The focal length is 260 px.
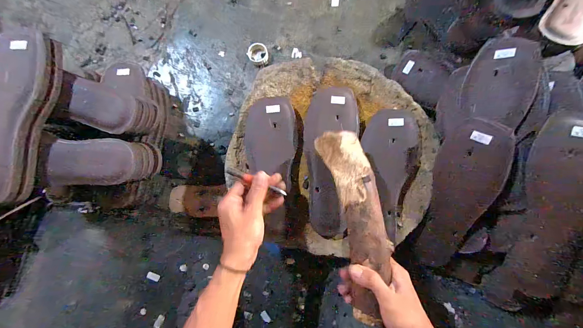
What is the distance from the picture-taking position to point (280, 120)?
0.462 meters

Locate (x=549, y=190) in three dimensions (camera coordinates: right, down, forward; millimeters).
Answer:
(355, 37, 357)

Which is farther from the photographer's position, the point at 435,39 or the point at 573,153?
the point at 435,39

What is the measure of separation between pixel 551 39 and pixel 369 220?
0.371 meters

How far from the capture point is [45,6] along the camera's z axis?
620 mm

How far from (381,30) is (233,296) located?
566 millimetres

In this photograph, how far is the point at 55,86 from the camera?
380 millimetres

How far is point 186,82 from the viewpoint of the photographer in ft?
1.880

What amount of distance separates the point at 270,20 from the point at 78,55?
1.445 ft

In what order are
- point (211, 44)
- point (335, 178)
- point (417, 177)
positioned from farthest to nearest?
point (211, 44) → point (417, 177) → point (335, 178)

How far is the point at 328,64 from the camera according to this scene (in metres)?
0.475

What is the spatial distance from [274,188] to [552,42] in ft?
1.494

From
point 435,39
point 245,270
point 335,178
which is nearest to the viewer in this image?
point 245,270

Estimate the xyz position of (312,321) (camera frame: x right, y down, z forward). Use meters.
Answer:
(0.038, 0.283, 0.468)

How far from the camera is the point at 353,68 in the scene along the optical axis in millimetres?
466

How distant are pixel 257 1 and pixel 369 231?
0.547m

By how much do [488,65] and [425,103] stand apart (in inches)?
4.10

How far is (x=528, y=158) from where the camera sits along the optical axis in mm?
366

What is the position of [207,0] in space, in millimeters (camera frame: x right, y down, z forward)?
(-191, -372, 592)

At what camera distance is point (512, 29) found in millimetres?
411

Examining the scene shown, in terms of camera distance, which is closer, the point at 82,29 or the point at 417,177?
the point at 417,177

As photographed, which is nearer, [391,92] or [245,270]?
[245,270]

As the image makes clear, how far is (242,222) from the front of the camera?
1.137ft
